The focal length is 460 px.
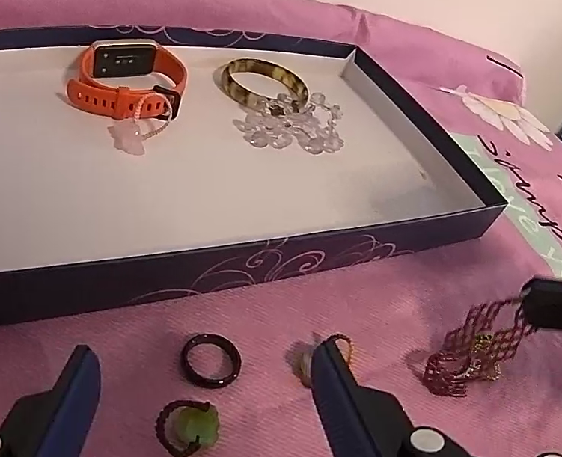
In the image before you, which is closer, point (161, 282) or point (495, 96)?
point (161, 282)

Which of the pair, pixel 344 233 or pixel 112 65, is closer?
pixel 344 233

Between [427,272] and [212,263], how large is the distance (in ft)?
0.426

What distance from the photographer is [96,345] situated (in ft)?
0.492

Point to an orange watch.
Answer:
[124,78]

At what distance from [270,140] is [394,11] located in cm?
29.7

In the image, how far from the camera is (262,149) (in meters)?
0.262

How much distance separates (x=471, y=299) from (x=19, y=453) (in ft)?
0.758

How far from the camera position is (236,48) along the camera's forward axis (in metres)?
0.313

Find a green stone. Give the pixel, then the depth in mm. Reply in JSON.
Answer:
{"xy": [189, 426], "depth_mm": 136}

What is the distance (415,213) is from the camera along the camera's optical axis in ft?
0.907

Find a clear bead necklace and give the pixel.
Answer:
(290, 126)

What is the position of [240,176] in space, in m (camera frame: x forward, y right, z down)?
(0.240, -0.021, -0.027)

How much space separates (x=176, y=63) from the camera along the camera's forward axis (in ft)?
0.877

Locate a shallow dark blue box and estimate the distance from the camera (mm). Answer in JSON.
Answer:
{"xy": [200, 277], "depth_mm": 169}

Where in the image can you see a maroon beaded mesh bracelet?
[473, 351]

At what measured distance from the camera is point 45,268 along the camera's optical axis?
0.129m

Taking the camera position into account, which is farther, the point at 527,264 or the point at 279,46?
the point at 279,46

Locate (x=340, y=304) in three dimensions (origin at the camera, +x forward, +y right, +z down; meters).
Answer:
(0.205, 0.027, 0.034)

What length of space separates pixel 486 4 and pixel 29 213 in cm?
58.0

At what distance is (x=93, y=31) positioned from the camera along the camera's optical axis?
25.0 cm

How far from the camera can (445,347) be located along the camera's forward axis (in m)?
0.207

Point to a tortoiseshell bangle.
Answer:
[264, 82]
